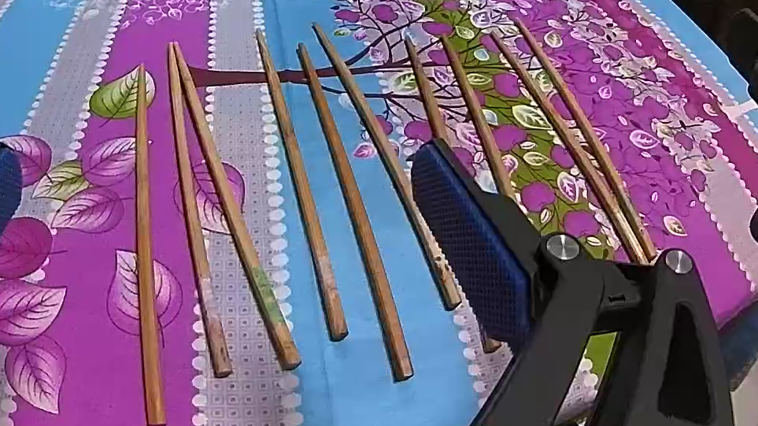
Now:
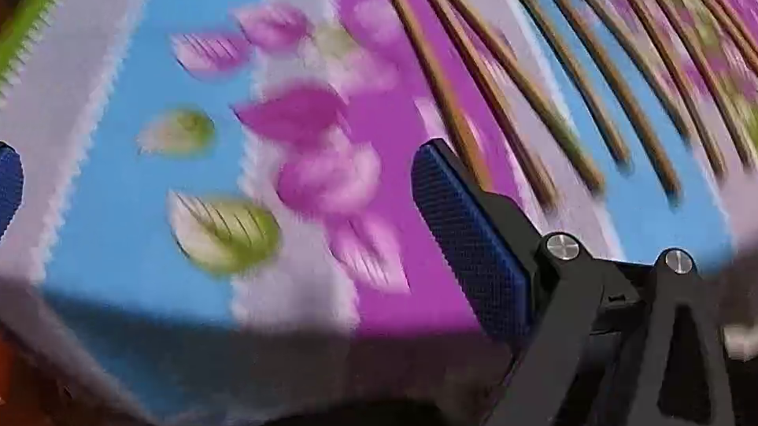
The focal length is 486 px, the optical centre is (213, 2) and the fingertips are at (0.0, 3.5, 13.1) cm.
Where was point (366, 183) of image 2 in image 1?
[46, 315]
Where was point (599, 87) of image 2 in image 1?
[337, 239]
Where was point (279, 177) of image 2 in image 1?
out of view
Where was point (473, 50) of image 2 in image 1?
[192, 196]
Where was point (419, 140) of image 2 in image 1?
[108, 288]
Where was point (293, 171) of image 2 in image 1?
out of view
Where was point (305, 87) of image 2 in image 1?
[24, 225]
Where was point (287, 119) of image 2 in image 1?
[1, 251]
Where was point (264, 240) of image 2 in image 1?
out of view
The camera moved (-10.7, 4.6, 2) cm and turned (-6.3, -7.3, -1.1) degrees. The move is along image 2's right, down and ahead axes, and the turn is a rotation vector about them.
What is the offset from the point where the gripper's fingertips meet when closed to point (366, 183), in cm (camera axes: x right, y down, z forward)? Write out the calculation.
In image 1: (46, 315)
Lens distortion: too large to triangulate
Depth by eye ~ 16.6 cm
Right of the camera ~ 5.7 cm
Down from the camera ~ 6.7 cm
From the fingertips = (right, down, depth) - fingertips = (5.7, 6.7, 16.6) - (0.0, 3.5, 13.1) = (5.7, 3.2, 3.5) cm
Is that point where the fingertips would close? no
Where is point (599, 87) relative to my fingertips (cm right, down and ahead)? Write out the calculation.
In image 1: (337, 239)
Lens distortion: too large to triangulate
Depth by eye ~ 17.8 cm
Right of the camera ~ 18.8 cm
Down from the camera ~ 4.1 cm
From the fingertips = (right, down, depth) - fingertips = (18.8, 4.1, 17.8) - (0.0, 3.5, 13.1) = (18.8, 0.6, 4.7) cm
Is that point where the fingertips would close? no
